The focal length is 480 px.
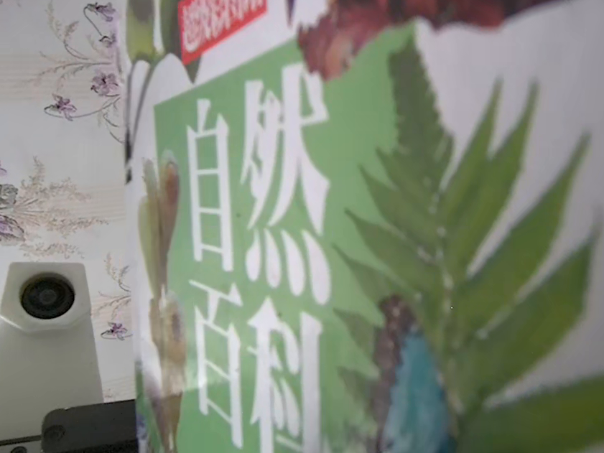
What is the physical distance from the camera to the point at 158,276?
148 mm

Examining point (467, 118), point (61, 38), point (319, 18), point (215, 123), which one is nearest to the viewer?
point (467, 118)

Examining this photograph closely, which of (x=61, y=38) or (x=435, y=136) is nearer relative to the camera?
(x=435, y=136)

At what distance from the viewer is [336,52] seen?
7.1 cm

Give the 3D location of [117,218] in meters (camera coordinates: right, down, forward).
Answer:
(-0.189, -0.005, 0.607)

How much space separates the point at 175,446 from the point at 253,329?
62 mm

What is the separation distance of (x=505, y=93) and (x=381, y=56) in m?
0.019

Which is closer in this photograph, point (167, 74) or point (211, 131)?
point (211, 131)

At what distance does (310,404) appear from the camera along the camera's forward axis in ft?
0.273

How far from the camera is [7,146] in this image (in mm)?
573

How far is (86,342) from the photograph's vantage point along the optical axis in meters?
0.289

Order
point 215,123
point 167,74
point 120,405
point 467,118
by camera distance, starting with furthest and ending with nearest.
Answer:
point 120,405 > point 167,74 > point 215,123 > point 467,118

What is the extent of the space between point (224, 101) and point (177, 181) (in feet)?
0.107

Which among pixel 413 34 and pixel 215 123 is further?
pixel 215 123

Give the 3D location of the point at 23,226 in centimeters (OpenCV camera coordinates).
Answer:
(-27.1, 0.4, 59.5)

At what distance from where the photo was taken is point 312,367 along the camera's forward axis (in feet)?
0.271

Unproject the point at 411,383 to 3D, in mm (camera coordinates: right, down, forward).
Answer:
(15, 20, 63)

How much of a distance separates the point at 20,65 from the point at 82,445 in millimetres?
415

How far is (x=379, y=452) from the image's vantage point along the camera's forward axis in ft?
0.224

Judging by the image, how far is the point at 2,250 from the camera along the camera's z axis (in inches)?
23.52

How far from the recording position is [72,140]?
579 mm

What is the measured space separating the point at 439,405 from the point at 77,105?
57.6cm

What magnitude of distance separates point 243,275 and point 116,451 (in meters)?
0.192
